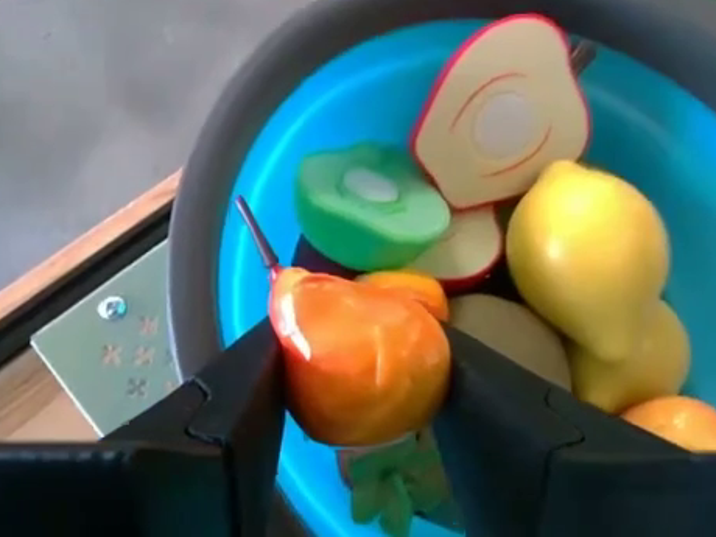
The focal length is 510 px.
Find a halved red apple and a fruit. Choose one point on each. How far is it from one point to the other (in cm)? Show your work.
Halved red apple: pixel (506, 117), depth ≈ 15.5 cm
Fruit: pixel (371, 209), depth ≈ 14.1 cm
Difference across the image ≈ 5.3 cm
Depth difference = 15.5 - 14.1 = 1.4 cm
Straight-line distance = sqrt(difference across the image^2 + depth difference^2) = sqrt(5.3^2 + 1.4^2) = 5.5 cm
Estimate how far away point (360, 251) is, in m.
0.141
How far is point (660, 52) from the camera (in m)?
0.158
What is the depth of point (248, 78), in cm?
12.6
